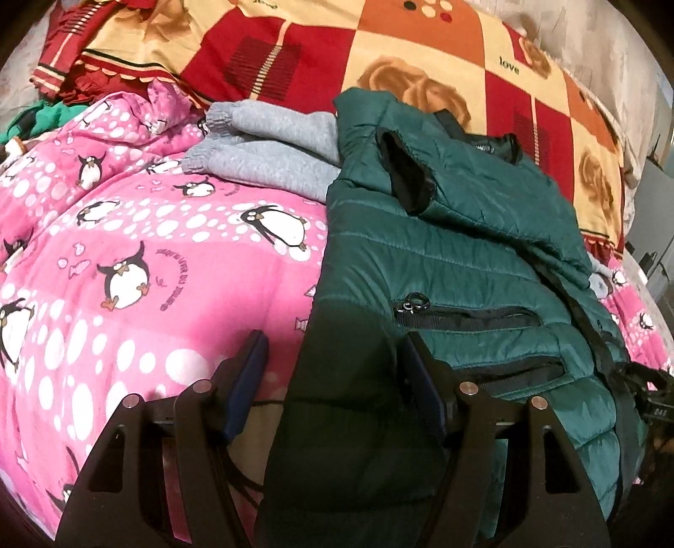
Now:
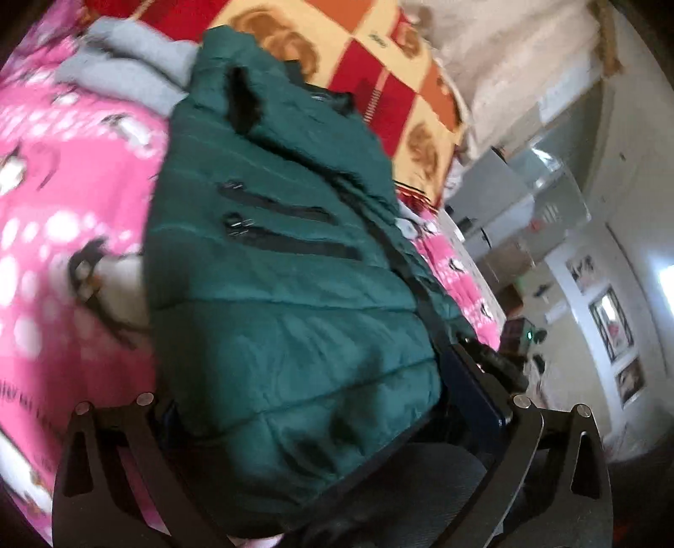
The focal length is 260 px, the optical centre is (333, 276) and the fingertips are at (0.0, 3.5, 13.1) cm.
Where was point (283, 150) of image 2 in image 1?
[466, 227]
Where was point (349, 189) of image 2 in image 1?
[542, 257]
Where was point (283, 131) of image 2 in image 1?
[461, 203]
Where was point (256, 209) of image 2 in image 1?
[446, 335]
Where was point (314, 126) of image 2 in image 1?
[490, 187]
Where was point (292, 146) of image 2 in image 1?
[476, 221]
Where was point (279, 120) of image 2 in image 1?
[453, 190]
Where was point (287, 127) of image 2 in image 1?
[465, 198]
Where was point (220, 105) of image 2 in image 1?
[380, 182]
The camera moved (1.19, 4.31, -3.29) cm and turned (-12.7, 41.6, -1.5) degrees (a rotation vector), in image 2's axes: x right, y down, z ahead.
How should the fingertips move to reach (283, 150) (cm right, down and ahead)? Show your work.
Match in image 1: (466, 227)
Lens distortion: too large to triangulate
Depth: about 23.9 cm
Right of the camera: about -5.1 cm
Down from the camera: about -12.8 cm
Offset = (right, down, depth) - fingertips = (-5.1, -12.8, 23.9) - (0.0, 3.5, 13.1) = (-5.1, -16.3, 10.8) cm
Between the fingers? no
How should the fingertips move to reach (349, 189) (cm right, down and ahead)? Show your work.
Match in image 1: (542, 257)
Lens distortion: too large to triangulate
Depth: about 34.6 cm
Right of the camera: about 2.3 cm
Down from the camera: about -12.1 cm
Offset = (right, down, depth) - fingertips = (2.3, -12.1, 34.6) - (0.0, 3.5, 13.1) = (2.3, -15.6, 21.5) cm
Between the fingers? no
